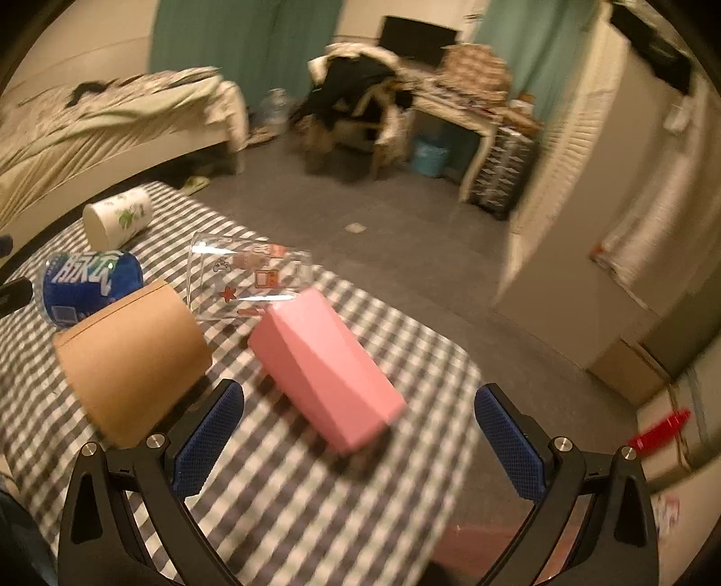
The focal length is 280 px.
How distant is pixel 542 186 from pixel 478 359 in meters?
1.16

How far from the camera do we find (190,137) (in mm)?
1034

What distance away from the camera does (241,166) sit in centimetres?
148.9

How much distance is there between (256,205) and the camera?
1296mm

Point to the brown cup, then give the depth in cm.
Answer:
(130,356), 10.6 cm

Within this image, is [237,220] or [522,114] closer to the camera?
[237,220]

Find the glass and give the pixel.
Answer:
(248, 279)

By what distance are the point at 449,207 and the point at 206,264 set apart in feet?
6.28

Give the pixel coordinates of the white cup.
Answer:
(117, 218)

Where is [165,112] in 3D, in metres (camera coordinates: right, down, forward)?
(-0.890, -0.870, 0.802)

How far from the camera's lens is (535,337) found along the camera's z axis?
1077mm

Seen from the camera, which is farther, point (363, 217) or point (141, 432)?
point (363, 217)

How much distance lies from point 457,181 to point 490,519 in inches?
94.70

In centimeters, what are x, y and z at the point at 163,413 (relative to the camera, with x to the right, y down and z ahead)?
(-12.1, 6.8, 13.0)

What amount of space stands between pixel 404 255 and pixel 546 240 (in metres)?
0.64

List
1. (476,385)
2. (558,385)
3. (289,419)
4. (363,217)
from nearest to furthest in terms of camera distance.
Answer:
(289,419), (476,385), (558,385), (363,217)

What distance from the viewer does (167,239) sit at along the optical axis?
264 mm

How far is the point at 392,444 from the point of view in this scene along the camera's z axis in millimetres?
179

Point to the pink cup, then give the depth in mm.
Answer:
(329,374), 151 mm

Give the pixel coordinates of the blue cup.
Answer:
(88,281)

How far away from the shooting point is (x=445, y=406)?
0.21m

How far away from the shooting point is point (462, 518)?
0.55 metres
